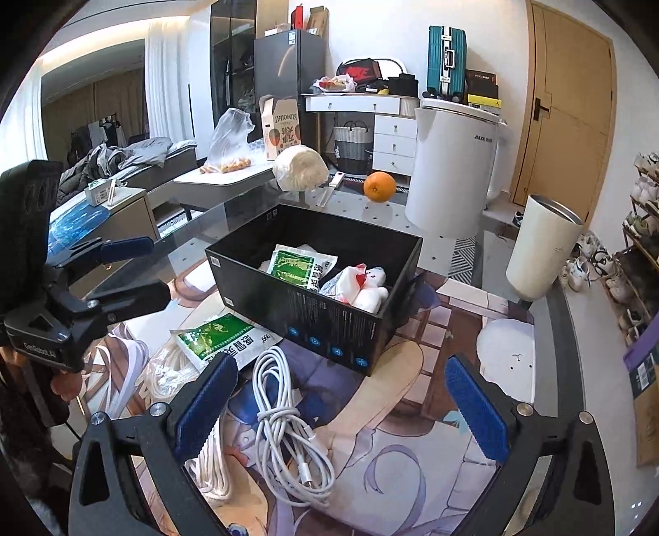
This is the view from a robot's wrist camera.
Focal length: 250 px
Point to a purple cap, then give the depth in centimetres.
I can't find the purple cap in this picture.
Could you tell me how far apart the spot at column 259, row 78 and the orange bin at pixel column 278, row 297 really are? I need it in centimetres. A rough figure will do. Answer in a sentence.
The camera can't see the orange bin from here.
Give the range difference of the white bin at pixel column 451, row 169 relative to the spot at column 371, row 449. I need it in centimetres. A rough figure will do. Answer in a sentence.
The gap is 18 centimetres.
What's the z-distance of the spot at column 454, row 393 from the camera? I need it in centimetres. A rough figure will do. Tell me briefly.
Somewhere near 9 centimetres.
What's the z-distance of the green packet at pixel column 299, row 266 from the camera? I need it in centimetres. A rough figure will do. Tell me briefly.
Around 26 centimetres.
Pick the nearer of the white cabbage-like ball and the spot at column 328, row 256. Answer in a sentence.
The spot at column 328, row 256 sits closer.
